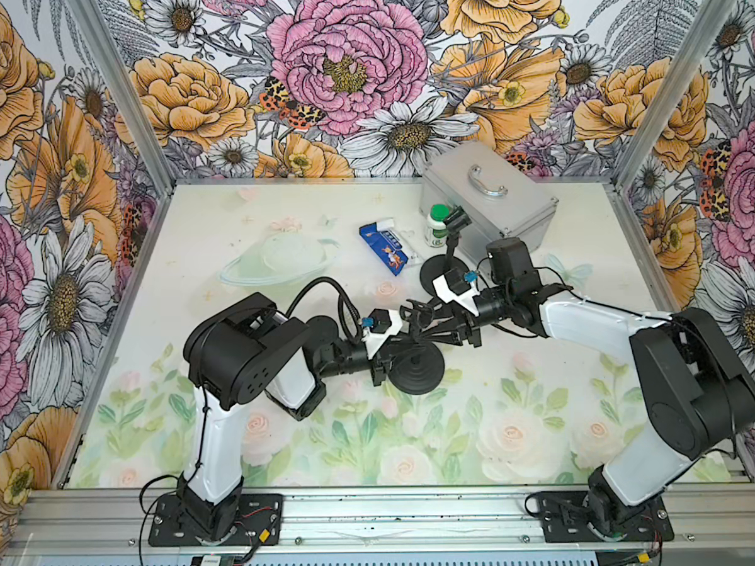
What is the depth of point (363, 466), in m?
0.809
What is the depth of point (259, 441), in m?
0.839
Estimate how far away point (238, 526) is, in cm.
74.4
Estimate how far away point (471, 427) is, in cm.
85.3
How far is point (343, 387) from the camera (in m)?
0.897
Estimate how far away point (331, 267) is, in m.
1.073
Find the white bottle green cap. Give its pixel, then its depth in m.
(435, 235), 1.072 m
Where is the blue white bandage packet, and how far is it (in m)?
(382, 235), 1.079 m
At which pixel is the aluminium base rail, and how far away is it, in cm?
(476, 520), 76.8 cm
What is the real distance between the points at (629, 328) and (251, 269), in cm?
78.5
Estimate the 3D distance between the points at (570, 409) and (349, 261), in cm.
52.7
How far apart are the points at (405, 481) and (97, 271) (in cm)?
72.1
